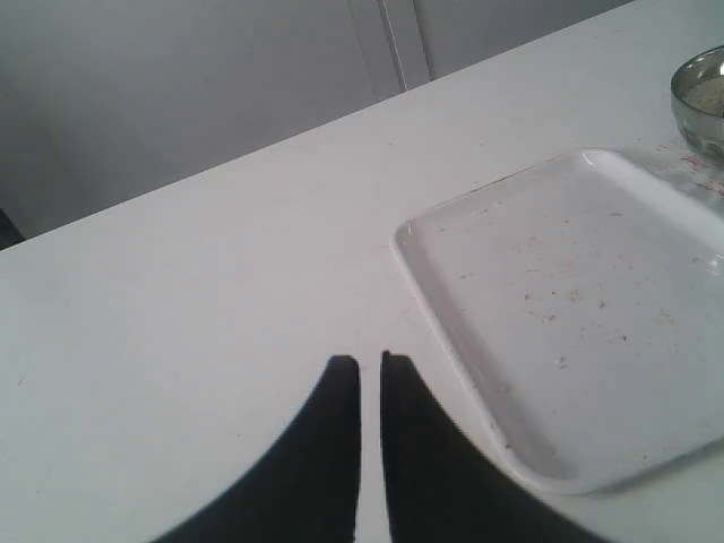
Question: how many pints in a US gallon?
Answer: 8 pints

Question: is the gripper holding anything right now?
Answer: No, the gripper isn't holding anything.

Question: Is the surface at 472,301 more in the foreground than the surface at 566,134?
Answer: yes

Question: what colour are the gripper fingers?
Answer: Black

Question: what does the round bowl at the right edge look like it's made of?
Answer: It looks like shiny metal.

